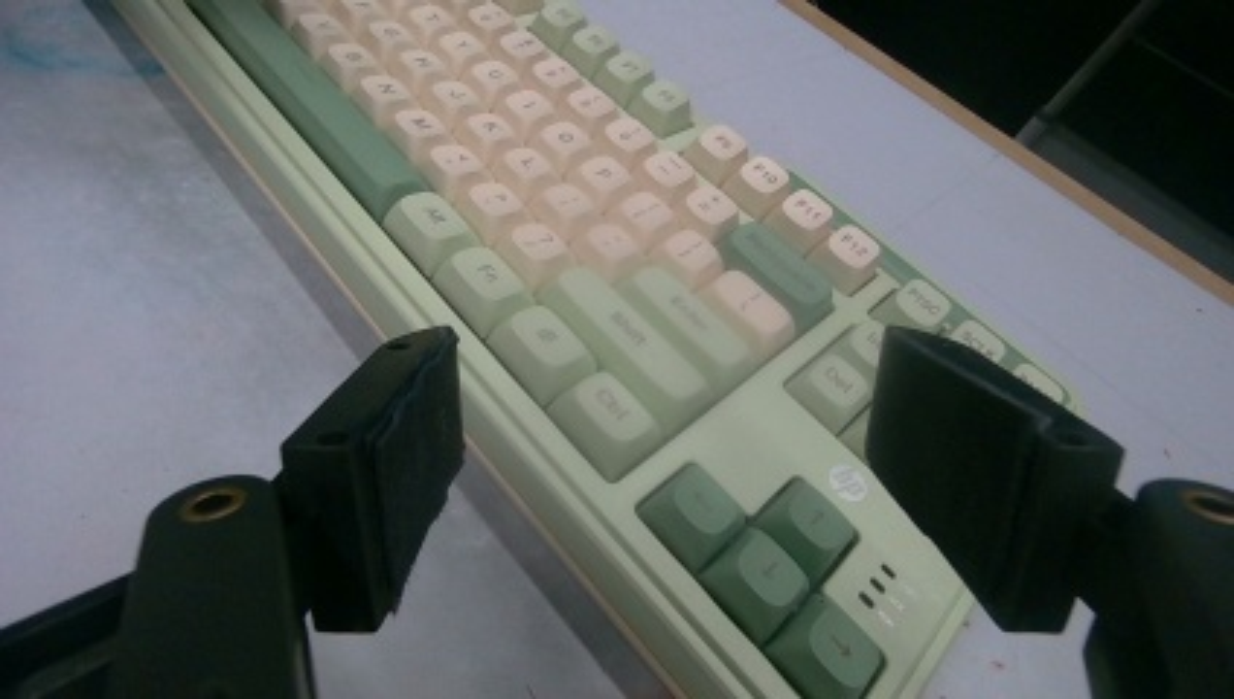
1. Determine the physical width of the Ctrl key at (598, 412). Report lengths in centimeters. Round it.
about 2 cm
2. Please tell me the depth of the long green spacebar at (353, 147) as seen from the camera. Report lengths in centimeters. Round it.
about 18 cm
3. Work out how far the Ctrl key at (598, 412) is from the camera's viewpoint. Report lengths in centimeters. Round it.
about 14 cm
